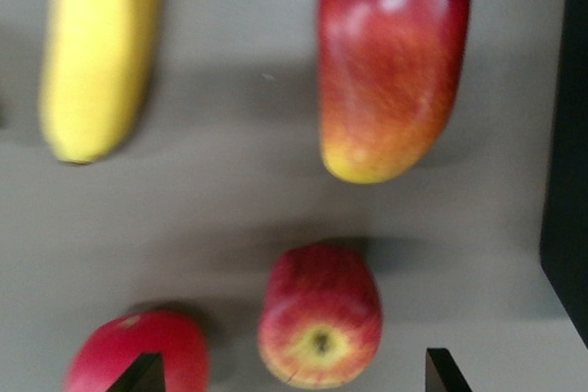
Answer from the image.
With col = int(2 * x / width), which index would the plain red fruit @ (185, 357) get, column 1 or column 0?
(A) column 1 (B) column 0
B
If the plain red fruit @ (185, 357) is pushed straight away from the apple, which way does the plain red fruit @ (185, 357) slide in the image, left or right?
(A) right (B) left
B
